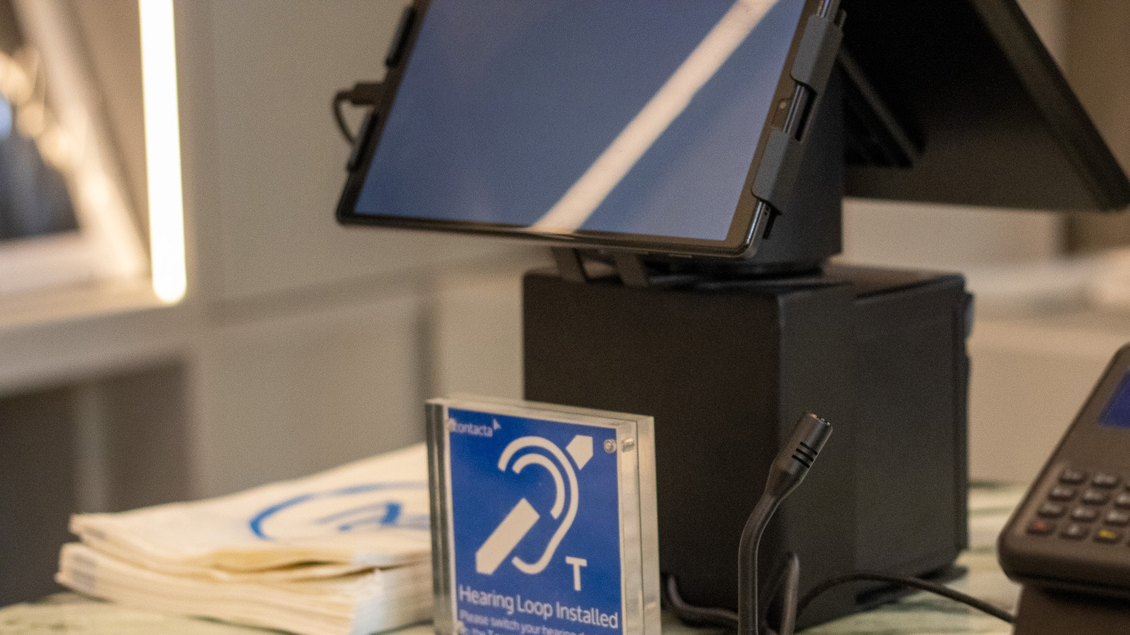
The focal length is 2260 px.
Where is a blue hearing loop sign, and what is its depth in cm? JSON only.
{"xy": [543, 536], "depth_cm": 107.1}
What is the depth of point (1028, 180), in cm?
117.5
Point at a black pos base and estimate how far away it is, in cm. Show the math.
Pixel: (755, 402)
Opposite edges: (526, 322), (965, 482)
Apparent size = √((965 - 526)² + (482 - 322)²) = 467 px
Real size ≈ 23.1 cm
Distance from the camera = focal length · real size / apparent size = 2260 · 23.1 / 467 = 111.8 cm
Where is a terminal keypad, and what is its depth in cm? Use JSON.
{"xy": [1115, 521], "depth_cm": 94.1}
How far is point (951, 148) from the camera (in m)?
1.18
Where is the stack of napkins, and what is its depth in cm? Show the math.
Pixel: (274, 551)
Opposite edges: (60, 566), (429, 541)
Apparent size = √((429 - 60)² + (566 - 541)²) = 370 px
Real size ≈ 19.8 cm
Distance from the camera = focal length · real size / apparent size = 2260 · 19.8 / 370 = 120.9 cm
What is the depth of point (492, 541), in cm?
109.1
